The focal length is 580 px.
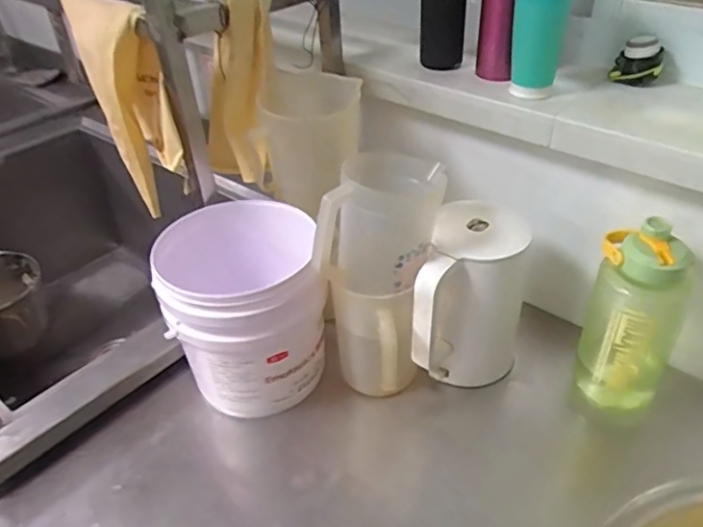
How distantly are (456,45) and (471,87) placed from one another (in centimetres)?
6.8

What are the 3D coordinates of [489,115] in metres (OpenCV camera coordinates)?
(0.196, -0.209, 0.807)

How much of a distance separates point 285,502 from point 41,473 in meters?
0.323

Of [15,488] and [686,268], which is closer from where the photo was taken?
[686,268]

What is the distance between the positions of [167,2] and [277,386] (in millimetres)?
503

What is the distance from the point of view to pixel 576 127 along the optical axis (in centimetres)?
72.7

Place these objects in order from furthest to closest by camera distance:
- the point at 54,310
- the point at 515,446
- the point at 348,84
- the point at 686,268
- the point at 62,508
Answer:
the point at 54,310 > the point at 515,446 > the point at 348,84 > the point at 62,508 > the point at 686,268

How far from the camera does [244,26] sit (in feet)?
2.517

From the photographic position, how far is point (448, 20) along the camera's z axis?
87.0cm

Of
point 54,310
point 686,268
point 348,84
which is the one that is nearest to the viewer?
point 686,268

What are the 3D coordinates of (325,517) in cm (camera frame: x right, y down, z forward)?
(-3.1, 30.4, 69.3)

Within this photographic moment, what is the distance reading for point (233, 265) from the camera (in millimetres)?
786

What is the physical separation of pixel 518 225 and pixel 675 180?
18.9cm

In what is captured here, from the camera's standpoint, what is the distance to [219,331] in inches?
28.24

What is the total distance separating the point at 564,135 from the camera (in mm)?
740

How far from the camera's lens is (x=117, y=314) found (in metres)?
1.498

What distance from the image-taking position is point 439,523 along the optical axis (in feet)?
2.223

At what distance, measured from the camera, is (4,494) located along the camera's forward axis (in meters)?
0.742

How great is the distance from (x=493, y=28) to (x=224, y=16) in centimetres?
37.7

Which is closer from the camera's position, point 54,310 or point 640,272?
point 640,272

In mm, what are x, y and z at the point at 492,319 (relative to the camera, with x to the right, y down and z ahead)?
(197, 78, 794)

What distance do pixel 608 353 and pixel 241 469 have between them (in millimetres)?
500
